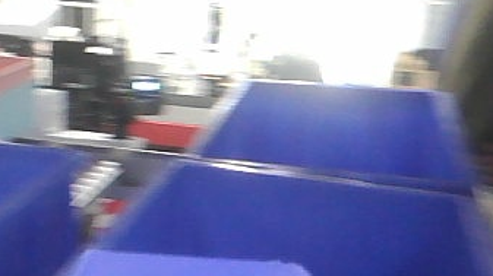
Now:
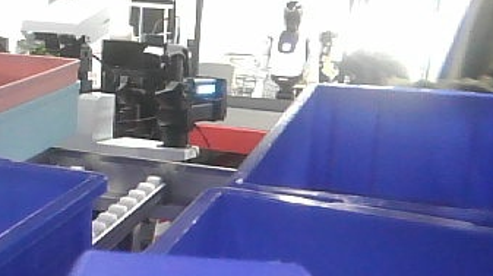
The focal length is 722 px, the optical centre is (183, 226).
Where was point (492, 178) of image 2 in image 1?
[390, 156]
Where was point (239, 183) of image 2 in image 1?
[195, 157]
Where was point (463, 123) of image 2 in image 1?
[366, 110]
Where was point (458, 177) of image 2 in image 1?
[364, 155]
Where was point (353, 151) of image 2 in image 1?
[278, 135]
